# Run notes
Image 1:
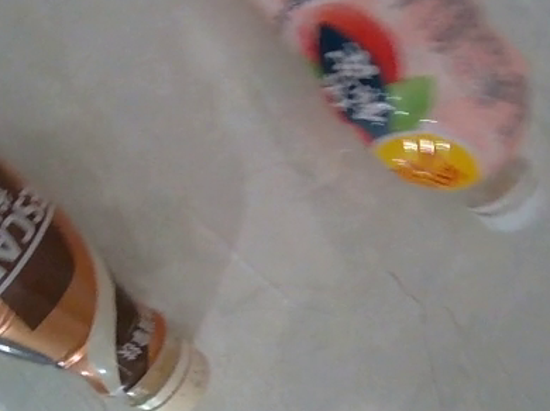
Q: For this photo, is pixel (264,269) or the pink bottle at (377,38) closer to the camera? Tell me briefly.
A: The pink bottle at (377,38) is in front.
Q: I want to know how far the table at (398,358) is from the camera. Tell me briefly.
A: Around 281 mm.
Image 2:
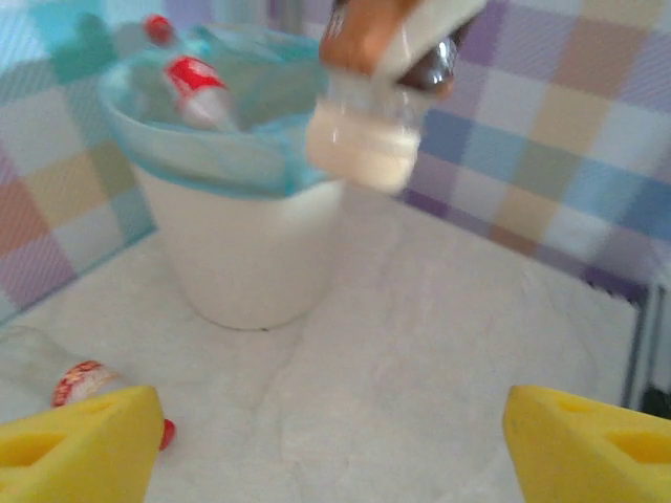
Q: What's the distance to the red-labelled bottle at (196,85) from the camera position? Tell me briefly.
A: That's 430 mm.
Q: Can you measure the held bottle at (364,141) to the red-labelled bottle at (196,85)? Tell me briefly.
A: My estimate is 380 mm.
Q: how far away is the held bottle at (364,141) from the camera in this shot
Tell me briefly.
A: About 113 mm.
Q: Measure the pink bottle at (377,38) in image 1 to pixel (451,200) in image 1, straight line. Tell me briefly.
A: About 116 mm.
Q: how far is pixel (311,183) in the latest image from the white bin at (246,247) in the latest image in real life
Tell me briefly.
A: Around 101 mm.
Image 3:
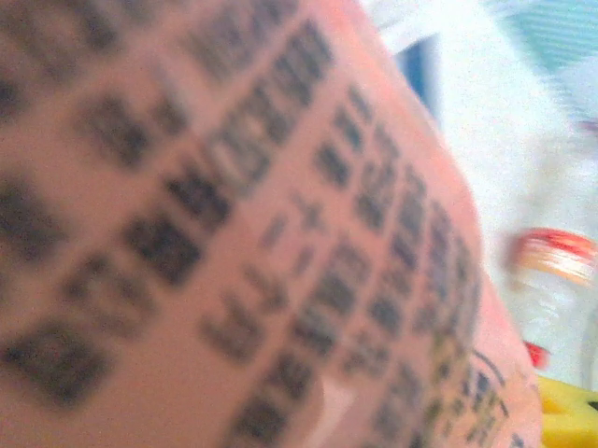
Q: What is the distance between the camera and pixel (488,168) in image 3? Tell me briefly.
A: Pixel (488,168) in image 3 sits about 379 mm away.
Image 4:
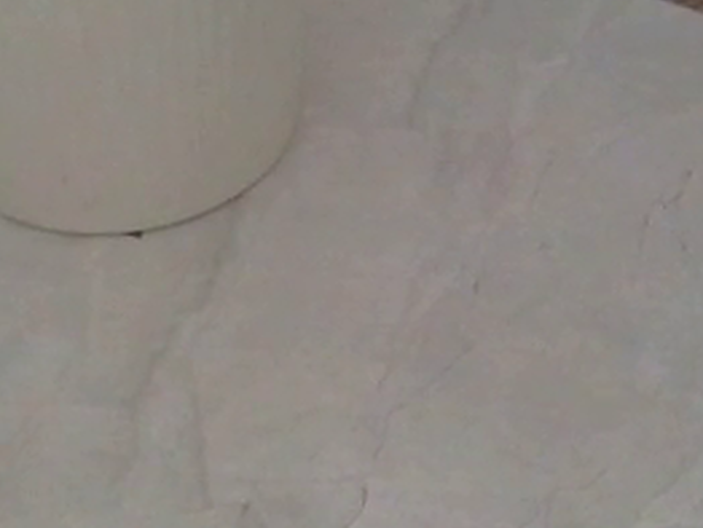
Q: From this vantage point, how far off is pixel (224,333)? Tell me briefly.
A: It's 544 mm away.
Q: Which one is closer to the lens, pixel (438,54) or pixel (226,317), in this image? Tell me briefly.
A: Pixel (226,317).
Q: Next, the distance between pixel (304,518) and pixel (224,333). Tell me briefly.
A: It comes to 113 mm.
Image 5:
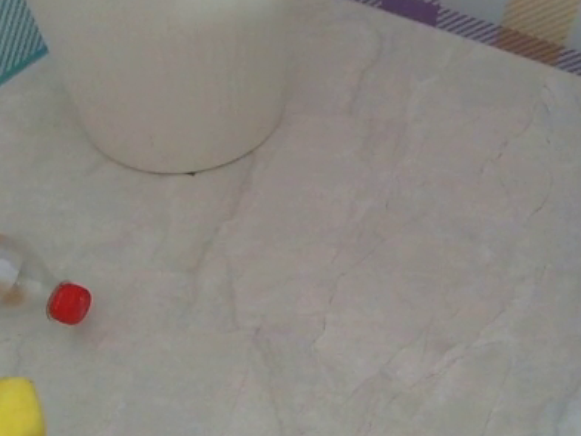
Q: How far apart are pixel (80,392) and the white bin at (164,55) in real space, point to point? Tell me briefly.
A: About 265 mm.
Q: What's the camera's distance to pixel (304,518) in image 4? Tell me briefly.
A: About 477 mm.
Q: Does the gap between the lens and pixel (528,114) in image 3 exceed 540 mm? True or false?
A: False.
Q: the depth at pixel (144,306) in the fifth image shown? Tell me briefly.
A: Roughly 490 mm.
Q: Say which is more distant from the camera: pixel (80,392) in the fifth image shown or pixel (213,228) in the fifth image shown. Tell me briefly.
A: That's pixel (213,228) in the fifth image shown.
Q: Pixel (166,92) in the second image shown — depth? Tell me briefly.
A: About 509 mm from the camera.
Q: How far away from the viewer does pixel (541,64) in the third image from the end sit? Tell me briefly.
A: Its depth is about 428 mm.
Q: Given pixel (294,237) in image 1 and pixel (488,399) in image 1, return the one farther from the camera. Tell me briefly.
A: Pixel (488,399) in image 1 lies farther out.
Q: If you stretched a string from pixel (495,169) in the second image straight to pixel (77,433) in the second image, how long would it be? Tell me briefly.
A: I'd say 744 mm.
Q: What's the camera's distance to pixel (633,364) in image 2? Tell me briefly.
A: The depth is 547 mm.
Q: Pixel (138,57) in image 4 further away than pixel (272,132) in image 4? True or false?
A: False.
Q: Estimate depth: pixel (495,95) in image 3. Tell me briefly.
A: Estimated at 389 mm.
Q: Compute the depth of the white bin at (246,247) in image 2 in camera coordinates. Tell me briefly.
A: Roughly 437 mm from the viewpoint.
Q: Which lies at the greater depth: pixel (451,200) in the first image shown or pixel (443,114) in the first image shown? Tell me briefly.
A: It's pixel (451,200) in the first image shown.
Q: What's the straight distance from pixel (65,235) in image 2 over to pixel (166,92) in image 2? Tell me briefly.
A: Best guess: 265 mm.
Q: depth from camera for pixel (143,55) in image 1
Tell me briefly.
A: 225 mm from the camera.
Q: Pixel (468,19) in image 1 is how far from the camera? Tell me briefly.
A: Approximately 203 mm.
